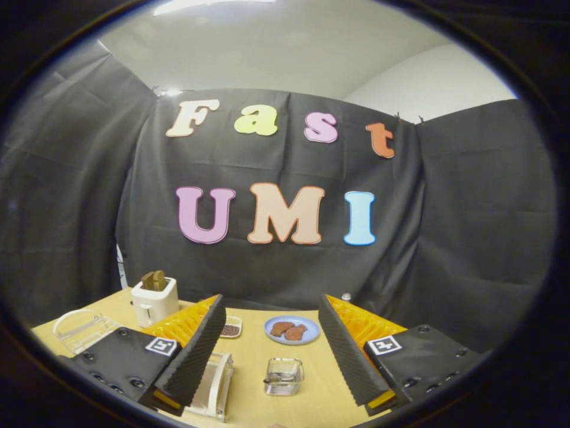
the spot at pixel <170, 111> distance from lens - 34.6 inches.
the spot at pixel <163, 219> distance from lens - 32.8 inches.
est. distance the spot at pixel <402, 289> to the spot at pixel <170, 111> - 74.2 inches.
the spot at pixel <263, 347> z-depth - 18.4 inches.
